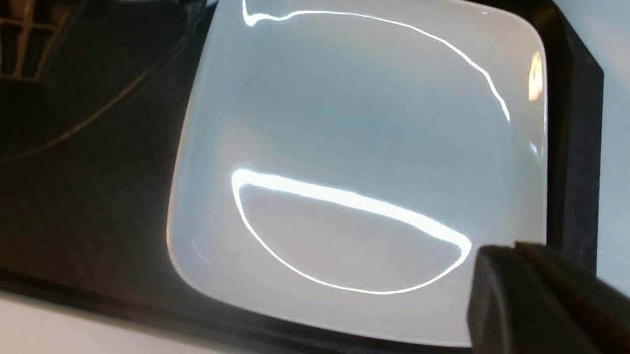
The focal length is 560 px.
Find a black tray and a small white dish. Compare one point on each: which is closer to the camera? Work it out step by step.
Black tray: pixel (41, 231), depth ≈ 33.4 cm
Small white dish: pixel (361, 163), depth ≈ 37.3 cm
Compare the depths: 33.4 < 37.3
Answer: black tray
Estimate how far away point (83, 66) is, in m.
0.37
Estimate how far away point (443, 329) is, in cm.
34.6
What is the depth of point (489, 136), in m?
0.39
